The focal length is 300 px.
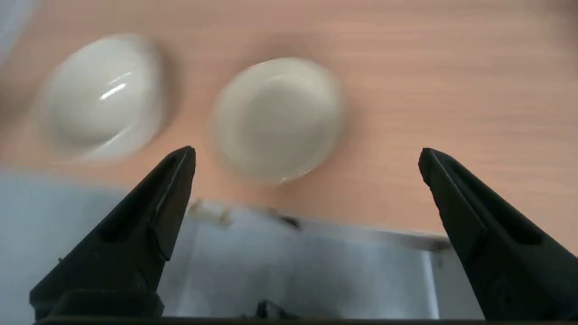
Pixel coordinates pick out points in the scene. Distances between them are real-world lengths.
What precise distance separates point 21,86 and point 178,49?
31.4 centimetres

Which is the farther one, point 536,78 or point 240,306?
point 240,306

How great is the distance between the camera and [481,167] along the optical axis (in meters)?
0.27

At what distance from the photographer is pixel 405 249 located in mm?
912

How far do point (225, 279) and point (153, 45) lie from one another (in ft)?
2.83

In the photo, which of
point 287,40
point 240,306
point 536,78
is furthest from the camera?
point 240,306

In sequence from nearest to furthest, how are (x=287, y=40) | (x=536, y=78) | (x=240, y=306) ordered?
(x=536, y=78), (x=287, y=40), (x=240, y=306)

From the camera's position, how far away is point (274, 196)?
1.026 ft

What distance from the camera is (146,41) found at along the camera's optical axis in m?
0.44

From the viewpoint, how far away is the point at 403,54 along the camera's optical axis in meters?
0.32

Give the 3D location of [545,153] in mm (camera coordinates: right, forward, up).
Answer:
(224, 256, 7)

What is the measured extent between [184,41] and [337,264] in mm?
799

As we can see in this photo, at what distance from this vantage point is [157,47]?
16.94 inches

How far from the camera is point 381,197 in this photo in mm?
283

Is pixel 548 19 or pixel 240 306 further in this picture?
pixel 240 306

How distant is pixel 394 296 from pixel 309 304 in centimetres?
26.5

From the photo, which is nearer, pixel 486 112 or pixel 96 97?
pixel 486 112

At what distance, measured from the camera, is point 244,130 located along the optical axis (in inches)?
13.27

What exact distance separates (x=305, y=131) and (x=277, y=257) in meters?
0.79

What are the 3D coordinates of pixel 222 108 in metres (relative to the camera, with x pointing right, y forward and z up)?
(-0.075, 0.336, 0.060)

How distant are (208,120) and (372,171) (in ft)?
0.68

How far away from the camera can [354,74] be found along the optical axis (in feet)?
1.07

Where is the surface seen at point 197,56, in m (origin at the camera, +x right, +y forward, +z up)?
(-0.124, 0.402, 0.144)
